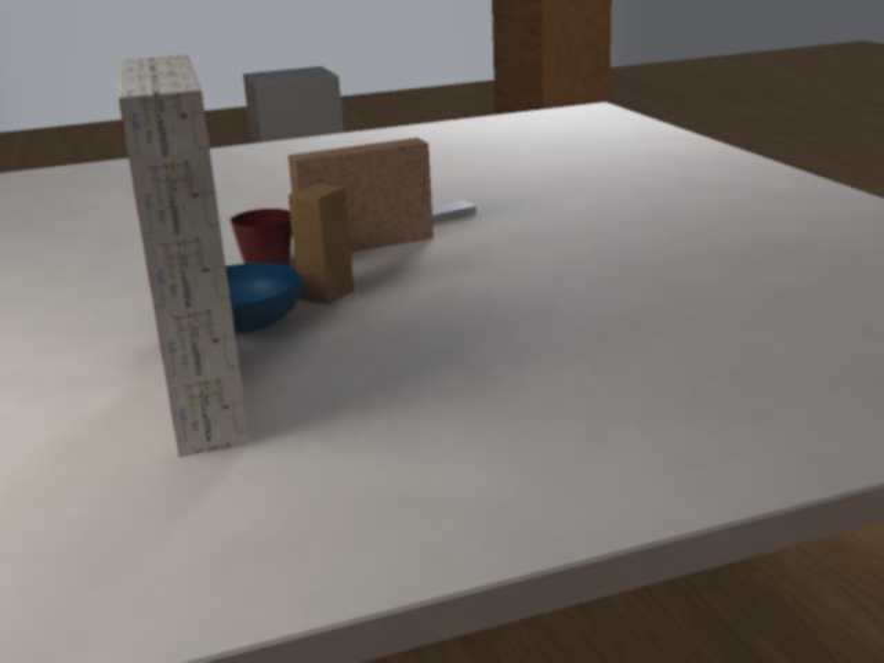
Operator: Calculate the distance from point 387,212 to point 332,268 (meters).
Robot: ~0.17 m
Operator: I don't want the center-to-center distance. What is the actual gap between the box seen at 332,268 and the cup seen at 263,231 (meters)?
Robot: ~0.05 m
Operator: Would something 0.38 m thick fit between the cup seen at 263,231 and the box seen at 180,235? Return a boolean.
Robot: false
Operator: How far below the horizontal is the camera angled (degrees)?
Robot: ~23°
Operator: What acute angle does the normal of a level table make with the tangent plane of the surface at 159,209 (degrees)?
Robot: ~0°
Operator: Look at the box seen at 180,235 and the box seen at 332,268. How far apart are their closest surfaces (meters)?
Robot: ~0.13 m
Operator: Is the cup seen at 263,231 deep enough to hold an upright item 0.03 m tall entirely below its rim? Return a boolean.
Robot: true
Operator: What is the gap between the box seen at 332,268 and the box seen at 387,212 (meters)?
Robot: ~0.08 m
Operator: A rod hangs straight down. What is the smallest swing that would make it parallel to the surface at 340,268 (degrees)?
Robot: ~0°
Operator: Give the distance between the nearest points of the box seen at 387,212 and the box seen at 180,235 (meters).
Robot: ~0.24 m
